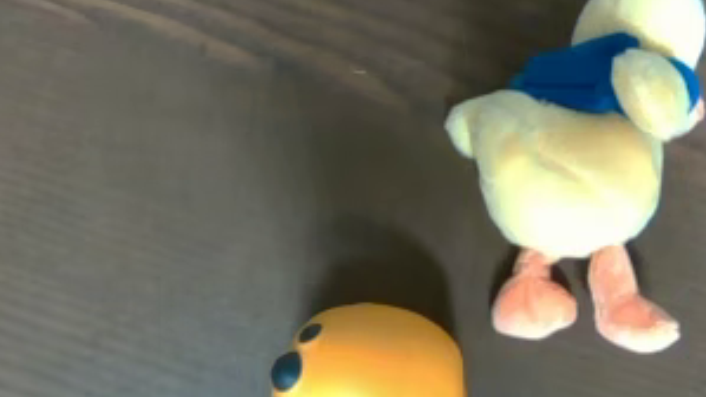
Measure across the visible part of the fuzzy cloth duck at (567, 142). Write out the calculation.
Physical size ≈ 8.1 cm
Opposite edges: (448, 130), (662, 153)
Size in the image = √((662 - 448)² + (153 - 130)²) = 215 px
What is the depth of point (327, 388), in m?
0.242
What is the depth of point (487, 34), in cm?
32.6
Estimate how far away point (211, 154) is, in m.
0.311
